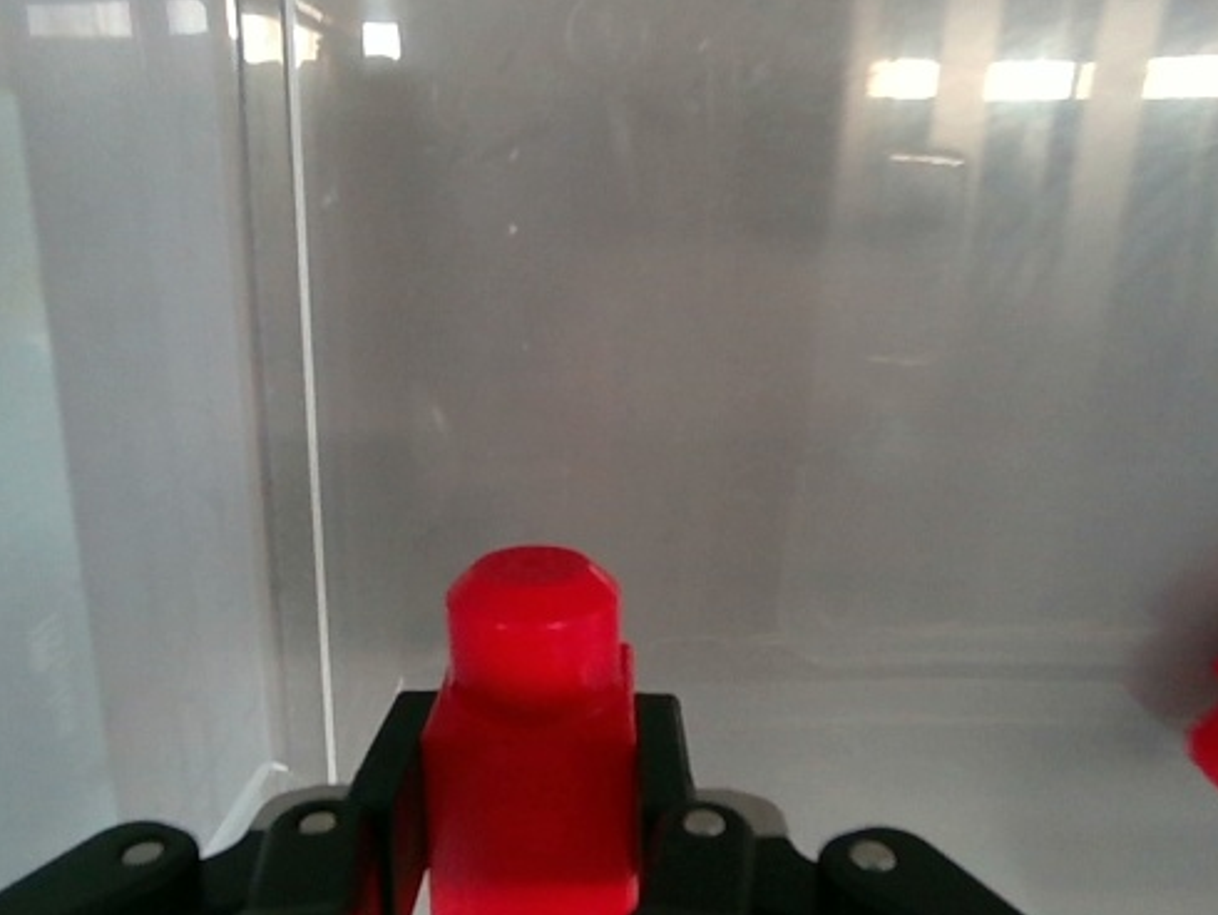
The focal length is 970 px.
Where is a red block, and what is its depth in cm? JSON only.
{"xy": [530, 772], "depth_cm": 13.7}
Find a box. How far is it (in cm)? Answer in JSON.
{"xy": [836, 314], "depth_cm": 21.8}
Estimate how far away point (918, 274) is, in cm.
21.5
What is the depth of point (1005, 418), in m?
0.226
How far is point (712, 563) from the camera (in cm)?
23.7
